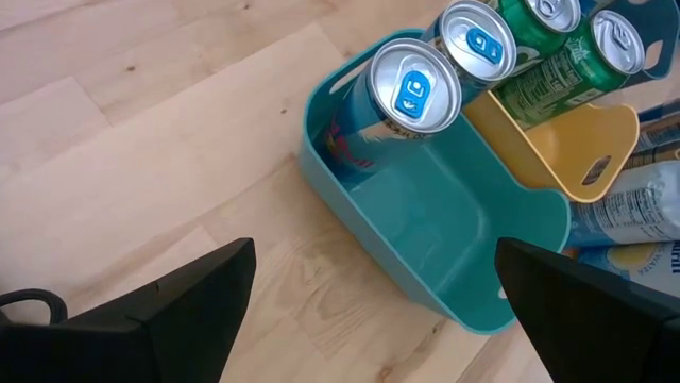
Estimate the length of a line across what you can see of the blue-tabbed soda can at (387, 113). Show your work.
Actual span ≈ 5.0 cm
Edges: (360, 73), (412, 149)
Span in pixels = √((412 − 360)² + (149 − 73)²) = 92 px
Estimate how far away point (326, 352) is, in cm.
27.0
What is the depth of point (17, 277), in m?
0.216
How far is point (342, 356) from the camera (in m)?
0.273
